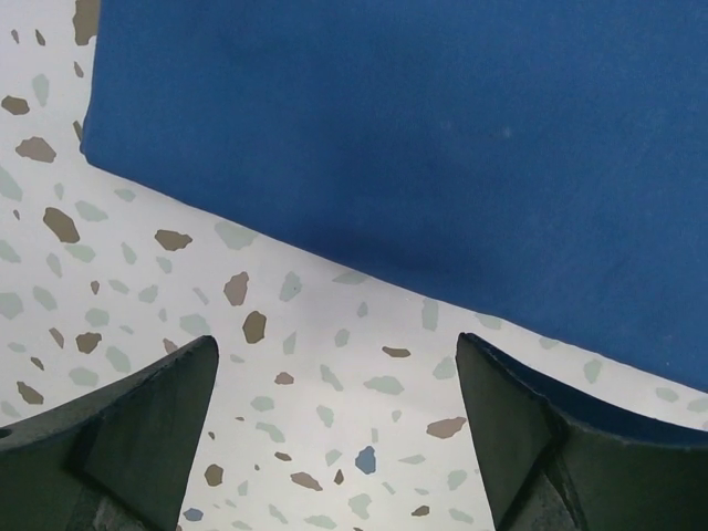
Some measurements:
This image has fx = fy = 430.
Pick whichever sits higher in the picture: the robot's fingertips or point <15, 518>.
In the picture, the robot's fingertips appear higher than point <15, 518>.

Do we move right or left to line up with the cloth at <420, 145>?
Should be right.

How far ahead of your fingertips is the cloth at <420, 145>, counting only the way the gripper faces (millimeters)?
Approx. 72 mm.

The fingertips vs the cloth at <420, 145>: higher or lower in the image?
In the image, the fingertips appear lower than the cloth at <420, 145>.

